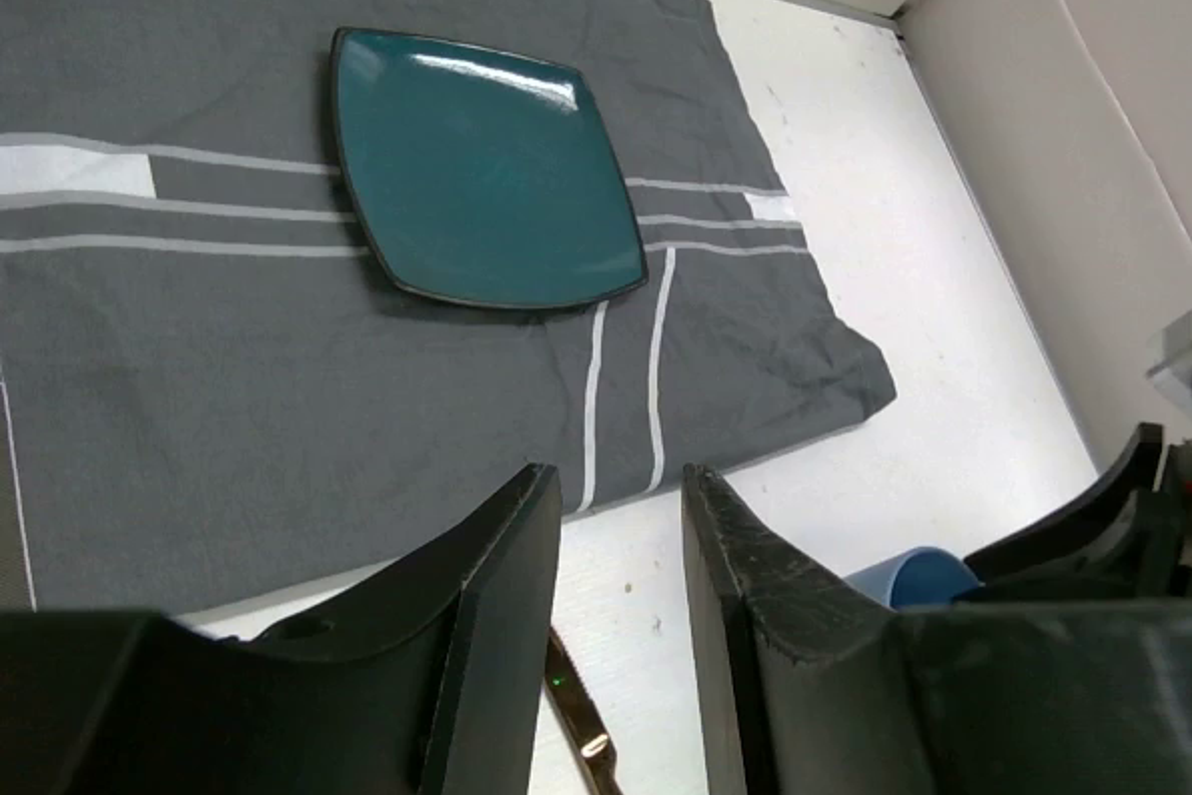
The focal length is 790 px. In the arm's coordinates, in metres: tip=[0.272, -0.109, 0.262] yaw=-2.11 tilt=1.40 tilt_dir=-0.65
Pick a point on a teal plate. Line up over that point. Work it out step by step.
Teal plate: pixel (487, 189)
Spot straight below the gripper: (334, 654)
Offset right in the picture ≈ 0.040 m
Offset up in the picture ≈ 0.263 m
Picture right, in the arm's axes = (cos(yaw), sin(yaw)) = (cos(-2.11), sin(-2.11)) = (-0.513, -0.858)
Picture up, in the arm's axes = (-sin(yaw), cos(yaw)) = (0.858, -0.513)
Move = offset right × picture right + offset up × picture up = 0.040 × (-0.513, -0.858) + 0.263 × (0.858, -0.513) = (0.205, -0.169) m
New position = tip + move = (0.272, -0.109) + (0.205, -0.169) = (0.477, -0.278) m
Distance to move = √(0.205² + (-0.169)²) = 0.266 m
Already lined up (within 0.02 m)? 0.266 ≥ 0.02, so no
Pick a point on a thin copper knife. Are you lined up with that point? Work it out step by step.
Thin copper knife: pixel (585, 729)
Spot straight below the gripper: (334, 654)
Offset right in the picture ≈ 0.128 m
Offset up in the picture ≈ -0.026 m
Picture right, in the arm's axes = (cos(yaw), sin(yaw)) = (cos(-2.11), sin(-2.11)) = (-0.513, -0.858)
Picture up, in the arm's axes = (-sin(yaw), cos(yaw)) = (0.858, -0.513)
Move = offset right × picture right + offset up × picture up = 0.128 × (-0.513, -0.858) + (-0.026) × (0.858, -0.513) = (-0.088, -0.096) m
New position = tip + move = (0.272, -0.109) + (-0.088, -0.096) = (0.184, -0.205) m
Distance to move = √((-0.088)² + (-0.096)²) = 0.130 m
Lined up (within 0.02 m)? 0.130 ≥ 0.02, so no
